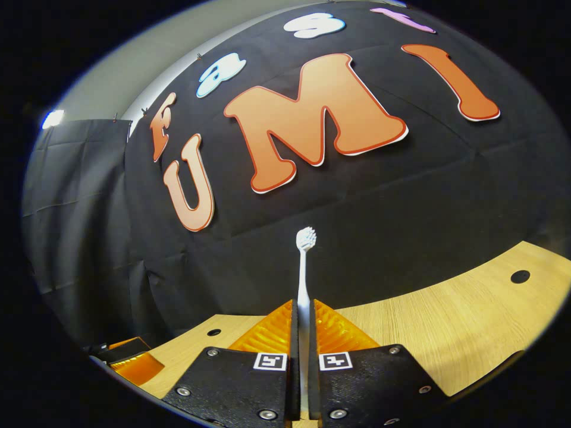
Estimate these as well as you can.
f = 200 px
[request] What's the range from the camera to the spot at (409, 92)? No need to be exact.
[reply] Approx. 24 centimetres
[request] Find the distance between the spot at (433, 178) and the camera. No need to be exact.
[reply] Approx. 28 centimetres
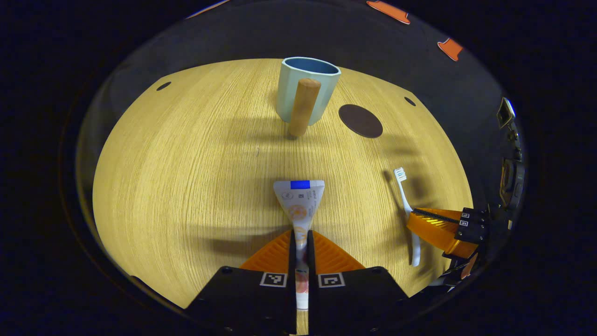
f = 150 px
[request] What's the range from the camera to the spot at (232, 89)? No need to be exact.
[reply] Approx. 26 centimetres
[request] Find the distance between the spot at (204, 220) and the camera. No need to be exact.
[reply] Approx. 14 centimetres
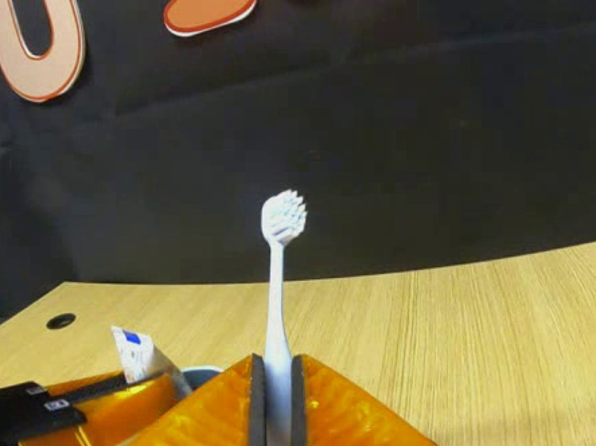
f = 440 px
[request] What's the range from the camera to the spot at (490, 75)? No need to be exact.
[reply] Approx. 38 centimetres
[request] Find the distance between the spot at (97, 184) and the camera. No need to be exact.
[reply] Approx. 61 centimetres
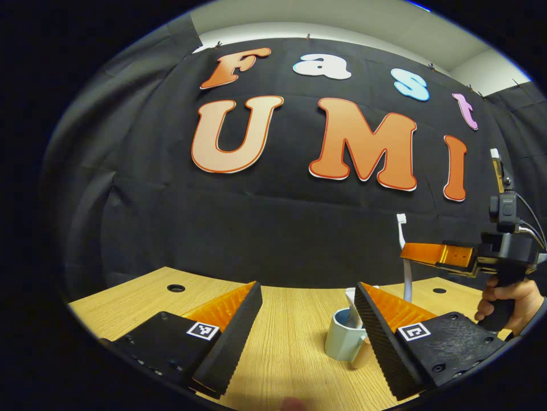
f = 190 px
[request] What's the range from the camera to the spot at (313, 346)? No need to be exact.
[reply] Approx. 26 centimetres
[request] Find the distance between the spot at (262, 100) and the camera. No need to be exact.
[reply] Approx. 58 centimetres
